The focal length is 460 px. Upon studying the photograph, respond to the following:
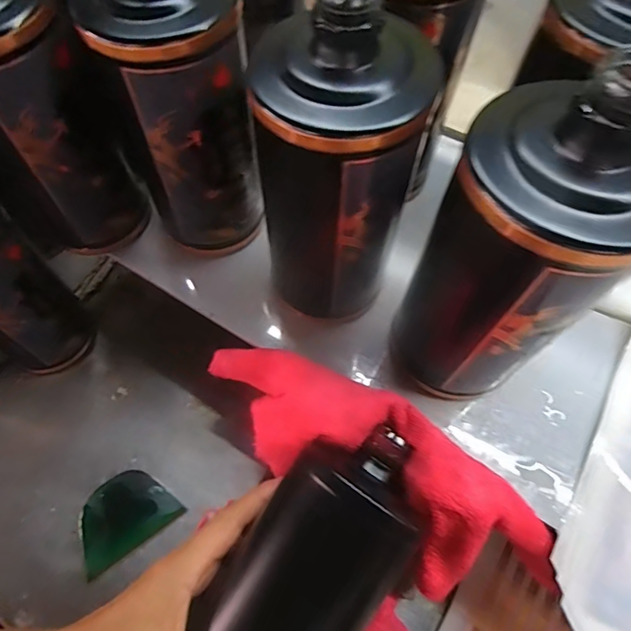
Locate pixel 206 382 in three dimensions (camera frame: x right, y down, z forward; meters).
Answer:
(-0.102, 0.062, 0.419)

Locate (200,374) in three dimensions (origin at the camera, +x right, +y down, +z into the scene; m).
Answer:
(-0.109, 0.055, 0.422)

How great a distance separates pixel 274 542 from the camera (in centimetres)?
24.6

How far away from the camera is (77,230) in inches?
12.11

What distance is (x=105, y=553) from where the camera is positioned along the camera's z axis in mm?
344

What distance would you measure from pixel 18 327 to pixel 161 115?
0.225 meters

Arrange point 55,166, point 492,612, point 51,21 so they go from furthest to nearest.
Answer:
point 492,612 → point 55,166 → point 51,21

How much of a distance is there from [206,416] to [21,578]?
0.598ft

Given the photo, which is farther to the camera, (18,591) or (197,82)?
(18,591)

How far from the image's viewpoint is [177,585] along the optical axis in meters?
0.238

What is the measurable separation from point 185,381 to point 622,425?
0.334 meters

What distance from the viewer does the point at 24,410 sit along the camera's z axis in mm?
395

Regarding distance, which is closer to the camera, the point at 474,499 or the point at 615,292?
the point at 474,499

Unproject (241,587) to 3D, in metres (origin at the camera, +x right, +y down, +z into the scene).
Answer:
(-0.040, 0.144, 0.241)

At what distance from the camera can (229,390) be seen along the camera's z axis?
41.2cm

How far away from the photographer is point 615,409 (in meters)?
0.295

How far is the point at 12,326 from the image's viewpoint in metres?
0.341

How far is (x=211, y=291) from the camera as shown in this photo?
0.370m

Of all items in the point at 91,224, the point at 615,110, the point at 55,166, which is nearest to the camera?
the point at 615,110

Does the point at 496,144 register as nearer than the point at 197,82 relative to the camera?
Yes

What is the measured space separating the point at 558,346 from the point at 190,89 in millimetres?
273

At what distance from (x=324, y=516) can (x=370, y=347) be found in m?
0.119

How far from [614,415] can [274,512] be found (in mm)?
215
